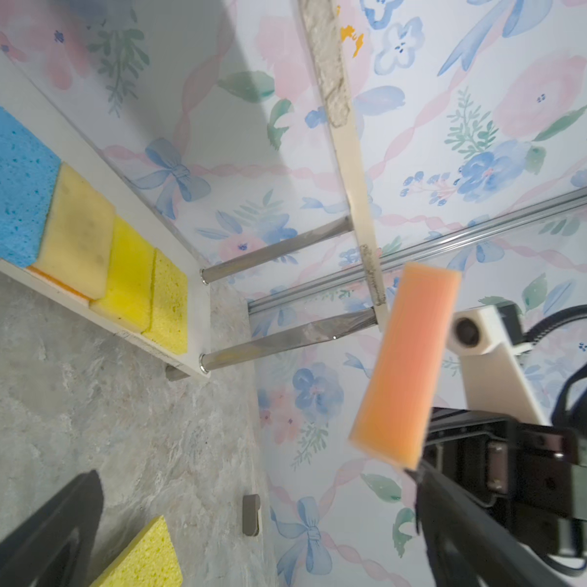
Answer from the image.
- Is the yellow sponge @ column 78, row 229 narrow enough to fit in the gripper, which opens to 2.8 cm? Format: JSON
- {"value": false}
- On the image's horizontal axis, does the yellow sponge @ column 78, row 229 fall left or right of the orange sponge @ column 388, row 433? Format: JSON
- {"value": "left"}
- With the orange sponge @ column 388, row 433 as the destination, does the yellow sponge @ column 78, row 229 travel closer to the camera or farther from the camera? Format: JSON
- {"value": "closer"}
- In the image, to move the orange sponge @ column 388, row 433 to the yellow sponge @ column 78, row 229, is the direction down or up? Format: JSON
- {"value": "up"}
